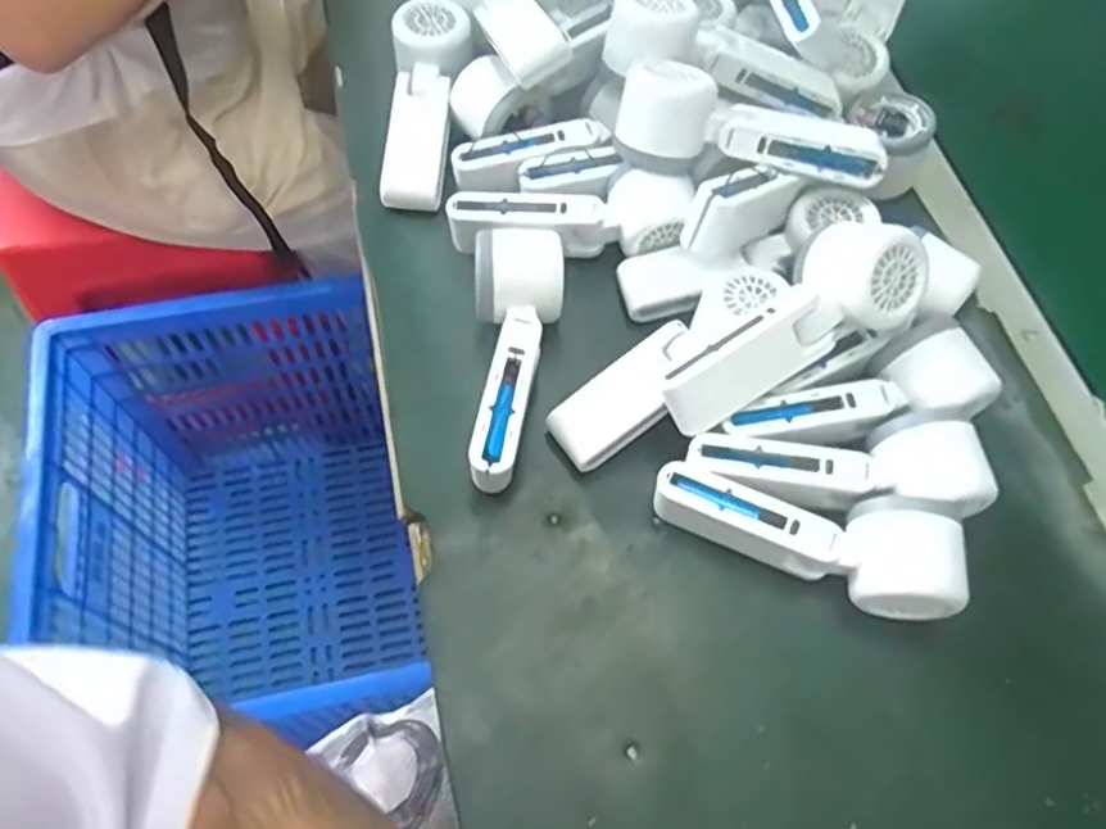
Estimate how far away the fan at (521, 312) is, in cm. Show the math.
Endpoints: (512, 227), (502, 491)
True size: about 16.0 cm
Size in pixels = sqrt((512 - 502)^2 + (491 - 227)^2) = 264 px
Focal length: about 800 px
Depth = focal length * true size / size in pixels = 800 * 16.0 / 264 = 48.5 cm
